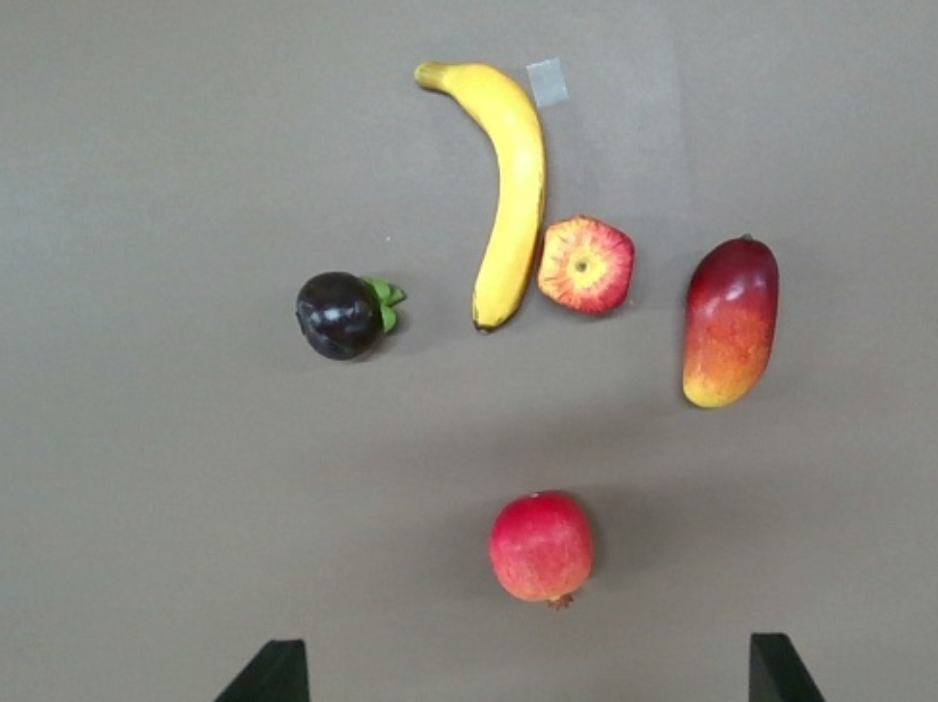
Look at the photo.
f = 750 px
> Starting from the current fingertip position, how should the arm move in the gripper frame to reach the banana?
left 51 millimeters; up 217 millimeters; forward 362 millimeters
